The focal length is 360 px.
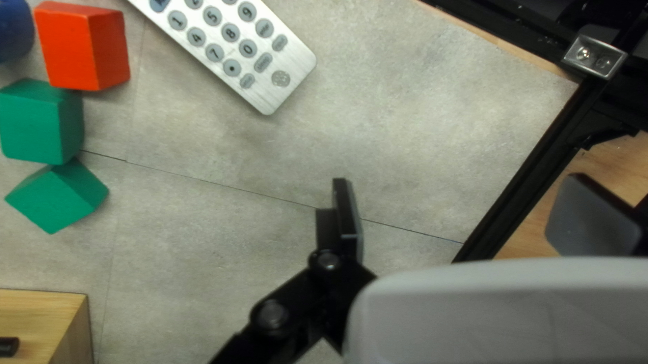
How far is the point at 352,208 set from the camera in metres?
0.130

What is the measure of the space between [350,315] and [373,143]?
0.673 ft

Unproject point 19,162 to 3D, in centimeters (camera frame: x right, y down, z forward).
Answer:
(-20.5, -1.5, 24.7)

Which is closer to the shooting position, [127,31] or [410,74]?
[127,31]

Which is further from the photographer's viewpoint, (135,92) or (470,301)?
(135,92)

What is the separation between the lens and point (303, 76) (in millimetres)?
211

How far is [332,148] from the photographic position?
270mm

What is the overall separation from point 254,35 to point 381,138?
0.117m

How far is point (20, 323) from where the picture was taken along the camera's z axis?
277 millimetres

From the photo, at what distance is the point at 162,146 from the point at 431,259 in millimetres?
253

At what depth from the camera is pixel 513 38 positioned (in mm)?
239

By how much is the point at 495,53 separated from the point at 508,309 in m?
0.221

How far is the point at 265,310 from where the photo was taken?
99 mm

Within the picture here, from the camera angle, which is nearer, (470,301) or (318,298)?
(470,301)

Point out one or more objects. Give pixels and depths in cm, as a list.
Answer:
- green blocks (37, 128): 20.3 cm
- silver remote (233, 51): 20.2 cm

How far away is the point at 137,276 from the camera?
313 mm

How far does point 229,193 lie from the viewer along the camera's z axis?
28.0 centimetres

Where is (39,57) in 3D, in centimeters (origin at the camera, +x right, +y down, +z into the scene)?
(-16.7, -7.5, 21.5)
